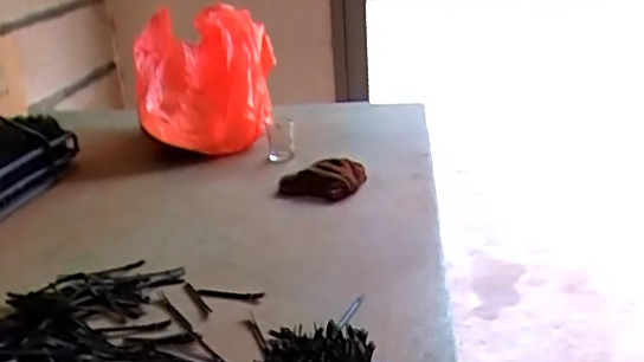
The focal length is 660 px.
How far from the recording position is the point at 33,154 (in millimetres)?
1089

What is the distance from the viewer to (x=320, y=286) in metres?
0.847

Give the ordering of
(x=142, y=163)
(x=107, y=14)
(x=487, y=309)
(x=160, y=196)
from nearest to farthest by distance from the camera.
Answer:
1. (x=160, y=196)
2. (x=142, y=163)
3. (x=487, y=309)
4. (x=107, y=14)

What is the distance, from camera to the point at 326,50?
1.779 meters

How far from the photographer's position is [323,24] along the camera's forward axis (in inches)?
67.74

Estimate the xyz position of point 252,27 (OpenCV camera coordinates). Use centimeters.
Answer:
(-13.5, -29.8, 129.1)

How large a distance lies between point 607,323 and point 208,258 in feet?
3.812

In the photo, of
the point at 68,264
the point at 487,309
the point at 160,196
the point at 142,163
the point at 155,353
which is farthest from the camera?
the point at 487,309

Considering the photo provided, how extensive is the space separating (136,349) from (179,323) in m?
0.061

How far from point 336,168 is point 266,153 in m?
0.199

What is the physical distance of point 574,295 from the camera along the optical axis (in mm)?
1710

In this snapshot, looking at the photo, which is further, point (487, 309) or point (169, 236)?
point (487, 309)

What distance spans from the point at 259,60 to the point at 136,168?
306mm

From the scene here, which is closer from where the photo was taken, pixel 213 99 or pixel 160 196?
pixel 160 196

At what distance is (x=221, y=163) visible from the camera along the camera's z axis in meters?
1.192

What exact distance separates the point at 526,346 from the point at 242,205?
34.96 inches

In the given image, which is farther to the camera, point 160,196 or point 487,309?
point 487,309

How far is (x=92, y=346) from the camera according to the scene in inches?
29.14

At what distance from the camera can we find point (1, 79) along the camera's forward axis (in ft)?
4.146

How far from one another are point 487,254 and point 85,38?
124.4cm

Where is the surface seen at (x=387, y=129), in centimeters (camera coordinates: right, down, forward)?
(12.3, -9.6, 123.7)

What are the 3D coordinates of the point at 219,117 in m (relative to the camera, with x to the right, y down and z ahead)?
(-0.188, -0.116, 1.216)

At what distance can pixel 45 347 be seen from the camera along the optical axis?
0.722m
